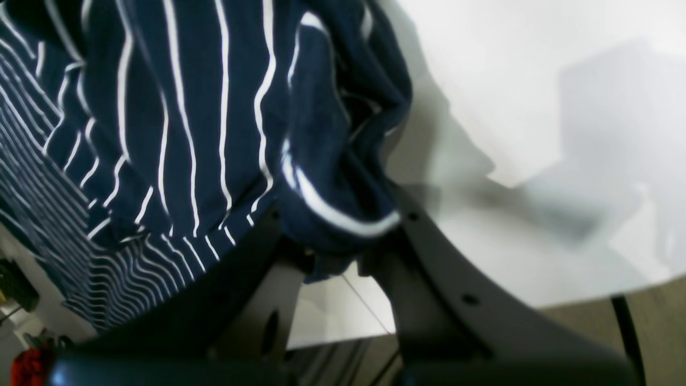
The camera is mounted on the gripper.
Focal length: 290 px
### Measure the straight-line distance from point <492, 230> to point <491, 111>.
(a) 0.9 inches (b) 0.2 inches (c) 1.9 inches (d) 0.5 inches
c

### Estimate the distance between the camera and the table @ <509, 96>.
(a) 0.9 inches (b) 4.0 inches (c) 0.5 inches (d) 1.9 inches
b

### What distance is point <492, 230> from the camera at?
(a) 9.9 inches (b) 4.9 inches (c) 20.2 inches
b

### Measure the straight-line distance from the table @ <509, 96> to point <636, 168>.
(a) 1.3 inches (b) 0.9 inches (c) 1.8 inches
c

